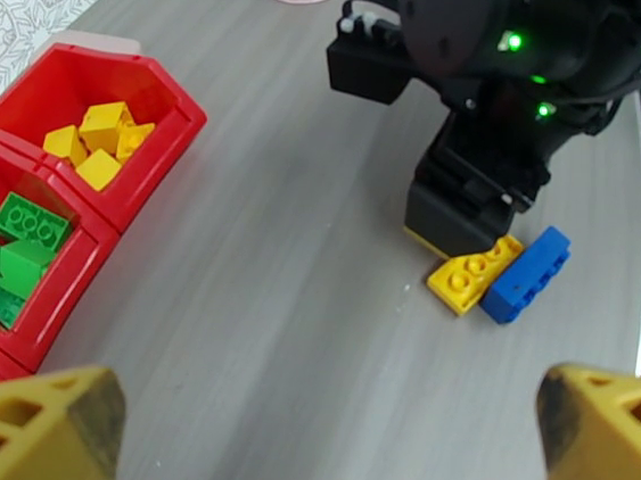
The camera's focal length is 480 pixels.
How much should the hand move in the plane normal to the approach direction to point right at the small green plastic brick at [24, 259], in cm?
Left: 21 centimeters, down: 10 centimeters.

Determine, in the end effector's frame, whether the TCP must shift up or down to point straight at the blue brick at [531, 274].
Down.

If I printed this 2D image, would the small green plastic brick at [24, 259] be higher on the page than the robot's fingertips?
Yes.

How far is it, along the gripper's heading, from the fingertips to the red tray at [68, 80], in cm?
35 centimeters.

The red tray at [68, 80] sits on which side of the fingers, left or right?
Left.

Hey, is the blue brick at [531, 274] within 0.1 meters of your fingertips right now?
No.

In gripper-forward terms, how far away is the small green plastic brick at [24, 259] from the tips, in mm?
162 millimeters.

